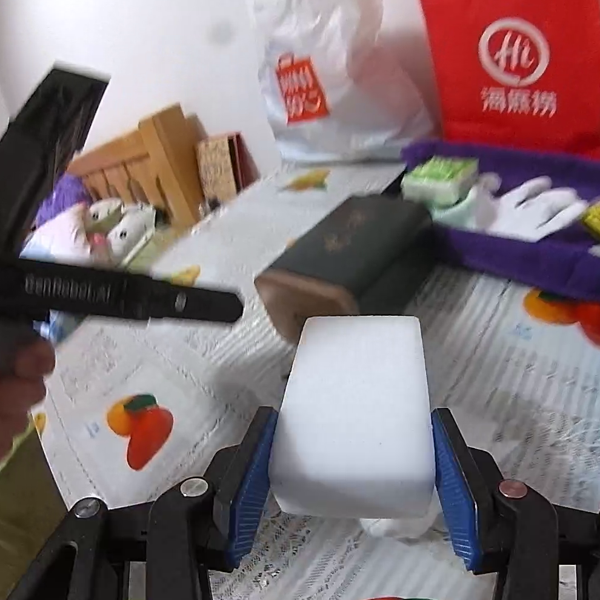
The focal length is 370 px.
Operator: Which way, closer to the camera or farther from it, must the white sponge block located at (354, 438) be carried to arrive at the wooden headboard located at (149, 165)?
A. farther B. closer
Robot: A
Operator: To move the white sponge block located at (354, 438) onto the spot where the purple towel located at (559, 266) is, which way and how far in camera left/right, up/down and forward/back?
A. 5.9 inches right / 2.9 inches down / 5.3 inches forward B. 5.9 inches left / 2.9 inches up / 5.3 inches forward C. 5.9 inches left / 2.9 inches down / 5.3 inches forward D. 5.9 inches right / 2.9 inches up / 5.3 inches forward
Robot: D
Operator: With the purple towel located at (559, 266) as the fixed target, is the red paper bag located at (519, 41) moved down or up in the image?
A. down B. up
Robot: A
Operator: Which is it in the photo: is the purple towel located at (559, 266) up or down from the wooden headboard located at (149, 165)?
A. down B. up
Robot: A
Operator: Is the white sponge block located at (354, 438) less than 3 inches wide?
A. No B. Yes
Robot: B
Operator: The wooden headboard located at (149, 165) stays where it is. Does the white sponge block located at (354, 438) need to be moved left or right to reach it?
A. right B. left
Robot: B
